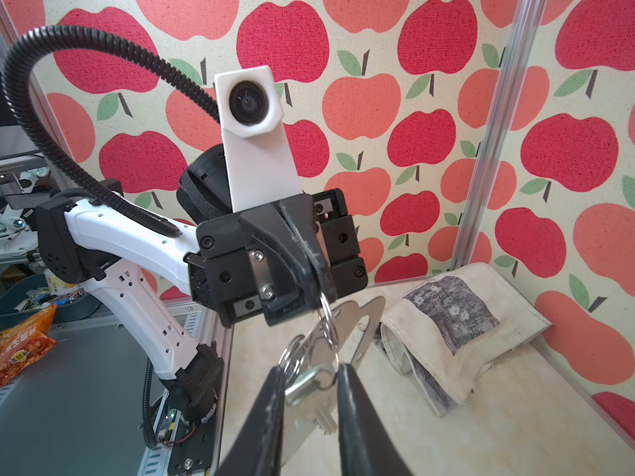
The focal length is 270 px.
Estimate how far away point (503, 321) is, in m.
0.61
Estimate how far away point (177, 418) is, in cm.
50.8
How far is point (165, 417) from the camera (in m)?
0.51
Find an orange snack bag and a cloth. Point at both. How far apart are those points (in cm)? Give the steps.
Orange snack bag: pixel (26, 342), depth ≈ 61.7 cm
Cloth: pixel (463, 318), depth ≈ 60.8 cm
Gap in the image plane ≈ 100.8 cm
Depth gap = 61.7 - 60.8 = 0.9 cm
Total distance = √(gap in the image plane² + depth gap²) = √(100.8² + 0.9²) = 100.8 cm
